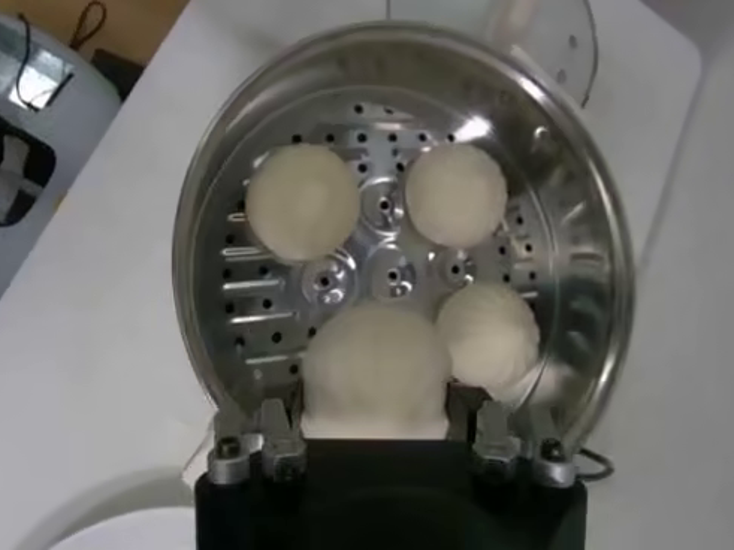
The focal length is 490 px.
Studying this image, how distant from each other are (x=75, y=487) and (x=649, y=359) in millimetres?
576

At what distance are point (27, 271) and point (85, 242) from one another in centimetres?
5.3

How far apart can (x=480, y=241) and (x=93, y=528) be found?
381 millimetres

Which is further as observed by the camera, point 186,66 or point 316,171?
point 186,66

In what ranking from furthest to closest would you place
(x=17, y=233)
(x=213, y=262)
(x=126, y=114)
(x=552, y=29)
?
(x=17, y=233)
(x=552, y=29)
(x=126, y=114)
(x=213, y=262)

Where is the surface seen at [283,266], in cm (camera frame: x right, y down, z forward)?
(-5.8, -0.6, 33.3)

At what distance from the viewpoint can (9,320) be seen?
0.406 meters

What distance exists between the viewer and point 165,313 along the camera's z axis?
0.443m

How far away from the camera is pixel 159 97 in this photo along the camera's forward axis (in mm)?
466

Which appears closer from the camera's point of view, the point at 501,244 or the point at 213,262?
the point at 213,262

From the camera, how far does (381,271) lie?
0.355m

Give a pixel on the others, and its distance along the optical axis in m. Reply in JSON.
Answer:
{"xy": [302, 202], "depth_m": 0.313}

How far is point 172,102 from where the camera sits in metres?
0.469

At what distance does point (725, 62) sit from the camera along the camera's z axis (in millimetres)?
652

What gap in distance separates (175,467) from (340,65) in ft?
1.191

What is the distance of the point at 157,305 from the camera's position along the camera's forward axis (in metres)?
0.442

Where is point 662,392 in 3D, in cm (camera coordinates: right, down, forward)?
(29.9, 11.9, 50.1)

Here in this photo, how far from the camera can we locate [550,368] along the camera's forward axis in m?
0.358
